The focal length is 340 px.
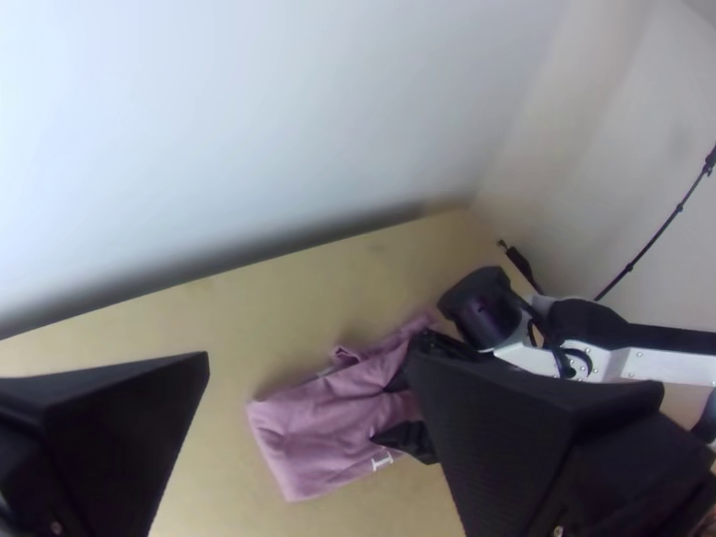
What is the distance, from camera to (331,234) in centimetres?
75.5

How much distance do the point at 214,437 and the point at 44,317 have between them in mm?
408

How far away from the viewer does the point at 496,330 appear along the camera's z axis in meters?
0.26

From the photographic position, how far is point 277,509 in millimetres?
306

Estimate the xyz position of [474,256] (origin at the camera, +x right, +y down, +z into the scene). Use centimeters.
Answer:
(25.0, -2.7, 70.3)

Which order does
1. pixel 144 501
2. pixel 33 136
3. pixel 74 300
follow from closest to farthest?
pixel 144 501, pixel 33 136, pixel 74 300

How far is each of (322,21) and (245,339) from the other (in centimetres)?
45.7

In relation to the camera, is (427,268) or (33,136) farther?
(427,268)

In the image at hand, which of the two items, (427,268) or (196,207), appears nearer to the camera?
(196,207)

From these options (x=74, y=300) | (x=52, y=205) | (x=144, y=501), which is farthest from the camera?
(x=74, y=300)

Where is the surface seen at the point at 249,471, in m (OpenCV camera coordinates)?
(-0.116, 0.231, 0.325)

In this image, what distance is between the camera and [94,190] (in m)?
0.36

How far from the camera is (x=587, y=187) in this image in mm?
1392

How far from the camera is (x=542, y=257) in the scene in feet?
5.75

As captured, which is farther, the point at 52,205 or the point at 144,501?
the point at 52,205

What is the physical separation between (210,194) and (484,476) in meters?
0.53

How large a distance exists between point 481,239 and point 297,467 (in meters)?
0.61

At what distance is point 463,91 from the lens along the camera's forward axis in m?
0.66

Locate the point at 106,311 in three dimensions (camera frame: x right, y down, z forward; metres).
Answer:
(-0.350, 0.061, 0.386)

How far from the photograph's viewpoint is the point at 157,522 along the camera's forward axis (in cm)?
24.7

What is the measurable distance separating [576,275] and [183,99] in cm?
188.9

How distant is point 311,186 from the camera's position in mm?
615

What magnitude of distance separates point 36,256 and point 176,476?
0.39 m
